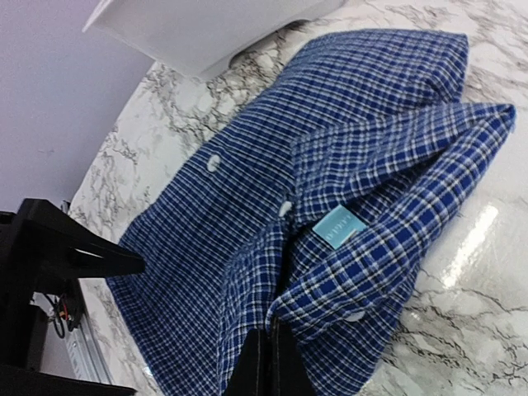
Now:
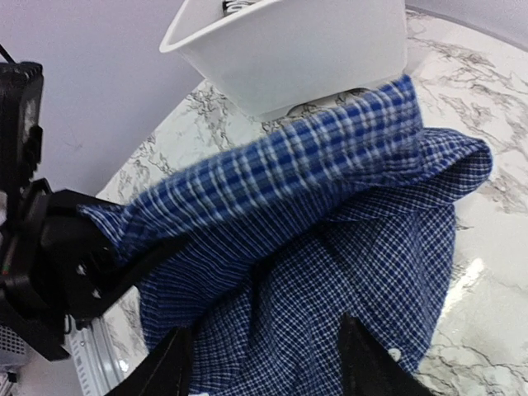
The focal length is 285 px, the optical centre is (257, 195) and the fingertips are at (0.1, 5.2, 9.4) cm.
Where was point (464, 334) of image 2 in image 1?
[462, 273]
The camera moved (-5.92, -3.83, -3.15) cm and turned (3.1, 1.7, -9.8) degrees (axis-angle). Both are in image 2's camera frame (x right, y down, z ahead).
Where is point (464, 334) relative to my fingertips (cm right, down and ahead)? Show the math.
Match in image 1: (462, 273)
Lens distortion: too large to triangulate
Depth by eye: about 16.9 cm
Right of the camera: about 16.9 cm
Down from the camera: about 11.3 cm
From the fingertips = (right, down, depth) - fingertips = (16.9, 11.3, 16.9) - (0.1, 5.2, 9.4) = (16.8, 6.1, 7.5) cm
Between the fingers? no
